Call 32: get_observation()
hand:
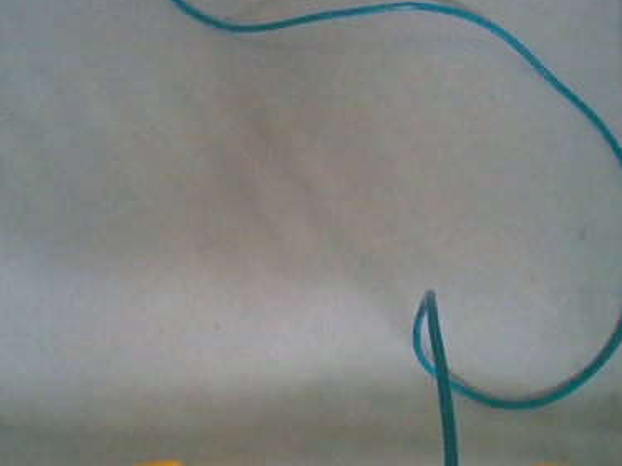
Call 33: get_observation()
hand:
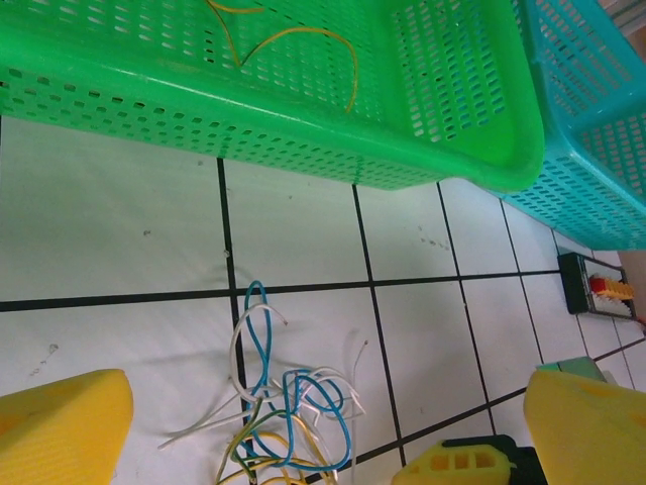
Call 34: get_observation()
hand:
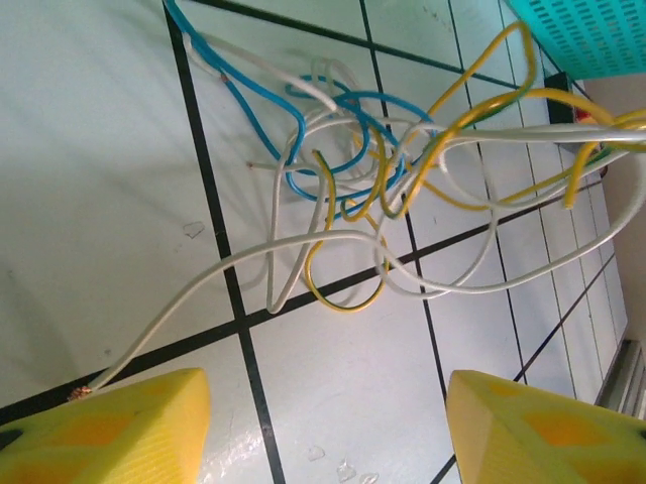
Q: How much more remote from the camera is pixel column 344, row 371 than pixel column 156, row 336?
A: 4.6 cm
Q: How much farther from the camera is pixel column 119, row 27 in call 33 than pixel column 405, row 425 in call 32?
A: 3.9 cm
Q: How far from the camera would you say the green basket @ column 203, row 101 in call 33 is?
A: 11.7 cm
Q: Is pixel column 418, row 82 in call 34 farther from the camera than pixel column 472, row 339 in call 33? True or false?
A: false
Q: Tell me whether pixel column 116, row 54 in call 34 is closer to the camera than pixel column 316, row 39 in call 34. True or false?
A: true
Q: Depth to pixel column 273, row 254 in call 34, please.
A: 12.8 cm
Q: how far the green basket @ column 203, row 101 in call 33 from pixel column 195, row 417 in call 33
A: 13.9 cm
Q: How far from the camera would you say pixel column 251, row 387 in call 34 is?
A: 11.8 cm
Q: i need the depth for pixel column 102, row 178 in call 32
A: 18.2 cm
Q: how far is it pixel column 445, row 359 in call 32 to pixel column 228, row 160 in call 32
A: 7.9 cm
